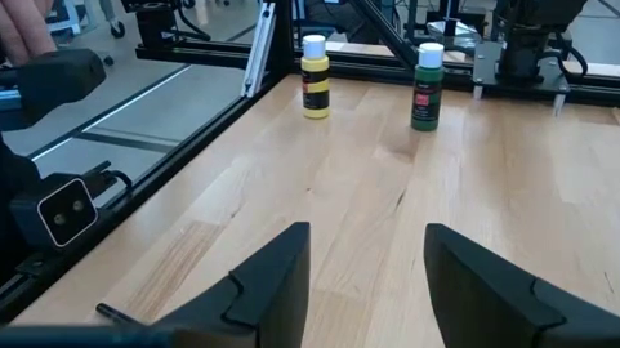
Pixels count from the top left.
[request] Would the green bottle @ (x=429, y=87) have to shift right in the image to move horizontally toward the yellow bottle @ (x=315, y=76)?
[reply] no
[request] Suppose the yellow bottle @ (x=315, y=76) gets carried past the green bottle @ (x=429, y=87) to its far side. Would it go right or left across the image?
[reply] right
